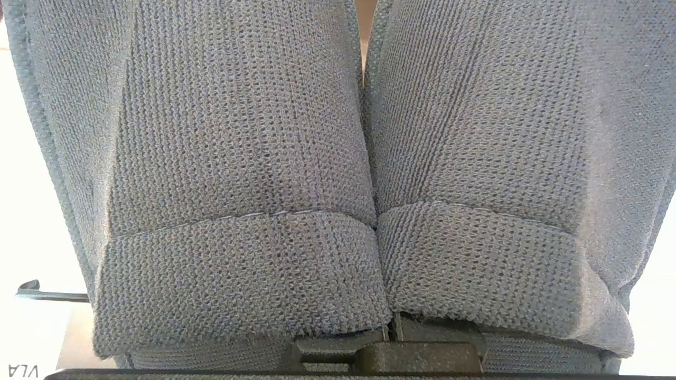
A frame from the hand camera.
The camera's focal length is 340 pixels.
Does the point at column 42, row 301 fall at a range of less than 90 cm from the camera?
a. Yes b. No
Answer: a. Yes
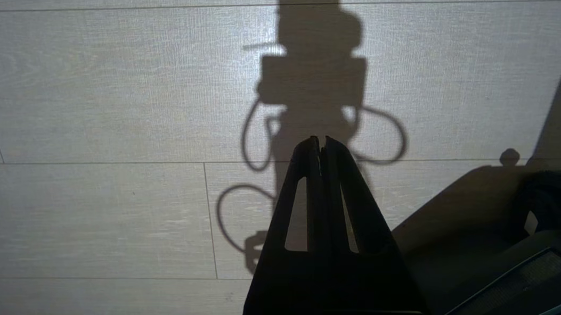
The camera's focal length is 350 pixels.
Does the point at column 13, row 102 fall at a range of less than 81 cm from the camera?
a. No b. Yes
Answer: b. Yes
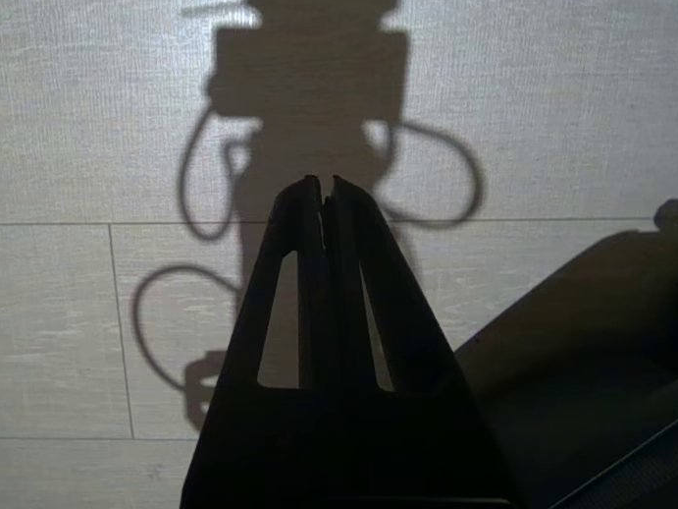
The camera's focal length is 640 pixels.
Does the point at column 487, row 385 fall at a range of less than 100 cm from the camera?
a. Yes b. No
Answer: a. Yes
